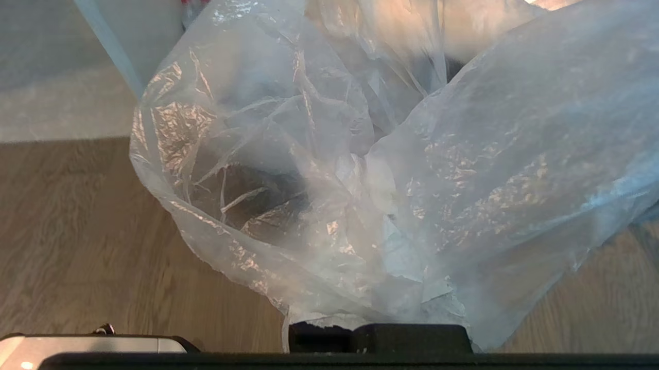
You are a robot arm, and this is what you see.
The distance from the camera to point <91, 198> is 86 cm.
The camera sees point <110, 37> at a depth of 75 cm.
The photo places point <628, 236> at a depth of 80 cm.
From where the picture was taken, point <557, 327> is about 68 cm away.
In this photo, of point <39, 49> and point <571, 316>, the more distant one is point <39, 49>.
